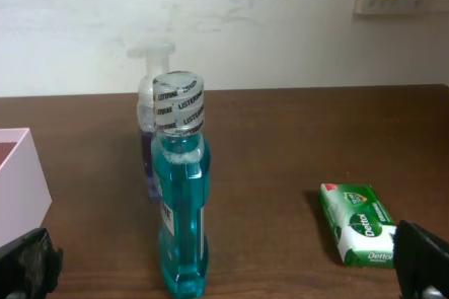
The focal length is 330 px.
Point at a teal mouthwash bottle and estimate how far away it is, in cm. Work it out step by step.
Pixel: (179, 145)
Opposite edges: (157, 187), (208, 183)
Size in pixels = √((208 − 157)² + (187 − 183)²) = 51 px
Physical size ≈ 3.3 cm
Distance from the camera = focal length × physical size ÷ size in pixels = 330 × 3.3 ÷ 51 = 21.4 cm
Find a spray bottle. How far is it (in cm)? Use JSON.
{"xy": [155, 51], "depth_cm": 58.8}
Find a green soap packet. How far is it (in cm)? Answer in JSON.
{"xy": [362, 224], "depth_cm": 29.1}
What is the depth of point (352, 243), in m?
0.277
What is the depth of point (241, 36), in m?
0.600
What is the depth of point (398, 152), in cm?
45.4
